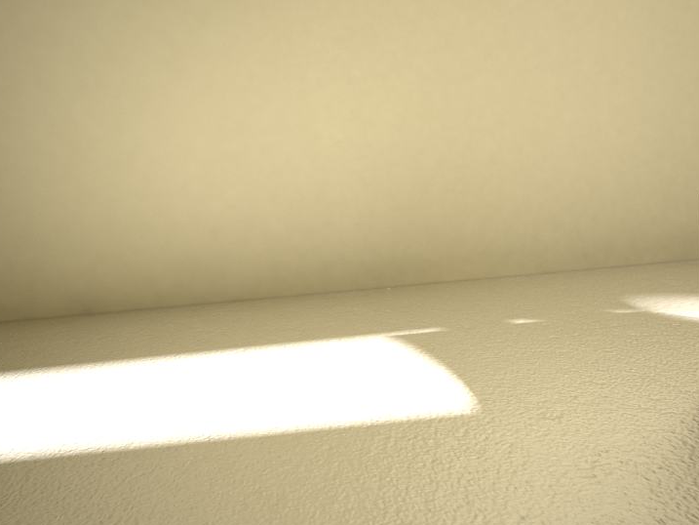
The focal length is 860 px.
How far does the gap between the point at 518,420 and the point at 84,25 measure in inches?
147

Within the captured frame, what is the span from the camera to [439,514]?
98.7 inches

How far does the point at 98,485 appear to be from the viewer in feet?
9.54

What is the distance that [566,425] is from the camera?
3.11 m

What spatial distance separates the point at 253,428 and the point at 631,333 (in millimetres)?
2023

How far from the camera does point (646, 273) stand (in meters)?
5.68

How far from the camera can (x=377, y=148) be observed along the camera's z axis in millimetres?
5671

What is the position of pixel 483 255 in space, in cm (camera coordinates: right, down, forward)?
(91, -5, 586)

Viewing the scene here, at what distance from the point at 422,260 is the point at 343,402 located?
2.40 meters

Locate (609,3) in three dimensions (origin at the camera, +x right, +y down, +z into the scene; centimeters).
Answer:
(173, -172, 567)

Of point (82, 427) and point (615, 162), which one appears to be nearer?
point (82, 427)

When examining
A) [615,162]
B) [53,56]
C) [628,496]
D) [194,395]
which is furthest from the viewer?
[615,162]

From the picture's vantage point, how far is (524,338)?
4326 millimetres

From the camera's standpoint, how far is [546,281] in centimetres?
566

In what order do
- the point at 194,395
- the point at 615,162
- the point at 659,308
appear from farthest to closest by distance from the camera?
the point at 615,162
the point at 659,308
the point at 194,395

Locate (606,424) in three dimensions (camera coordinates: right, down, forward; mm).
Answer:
(925, 583, 3089)

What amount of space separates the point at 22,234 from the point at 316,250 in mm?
1859

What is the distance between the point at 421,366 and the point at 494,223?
210 cm

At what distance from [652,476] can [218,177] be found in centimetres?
365

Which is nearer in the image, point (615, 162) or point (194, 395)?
point (194, 395)

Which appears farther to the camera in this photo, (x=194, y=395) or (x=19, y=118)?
(x=19, y=118)

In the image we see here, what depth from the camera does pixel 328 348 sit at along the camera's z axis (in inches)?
173

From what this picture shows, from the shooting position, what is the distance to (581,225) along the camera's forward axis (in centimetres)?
590
